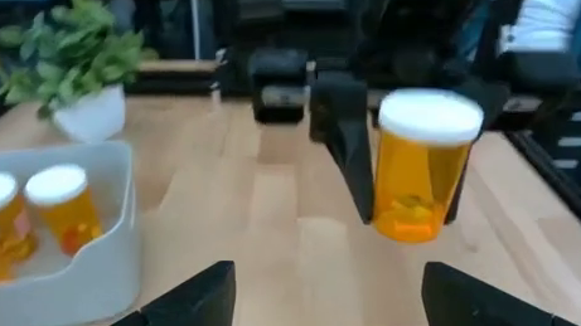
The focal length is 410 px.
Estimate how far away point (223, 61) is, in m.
0.71
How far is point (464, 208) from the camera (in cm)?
41.6
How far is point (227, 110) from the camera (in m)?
0.61
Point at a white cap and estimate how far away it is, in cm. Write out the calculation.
Pixel: (431, 116)
Endpoints: (379, 107), (481, 124)
Size in the image = √((481 − 379)² + (124 − 107)²) = 103 px
Real size ≈ 4.5 cm
Depth = focal length × real size ÷ size in the image = 410 × 4.5 ÷ 103 = 17.9 cm
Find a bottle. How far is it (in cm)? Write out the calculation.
Pixel: (56, 190)
Endpoints: (44, 221), (90, 190)
Size in the image = √((90 − 44)² + (221 − 190)²) = 55 px
Real size ≈ 4.2 cm
Depth = focal length × real size ÷ size in the image = 410 × 4.2 ÷ 55 = 31.3 cm
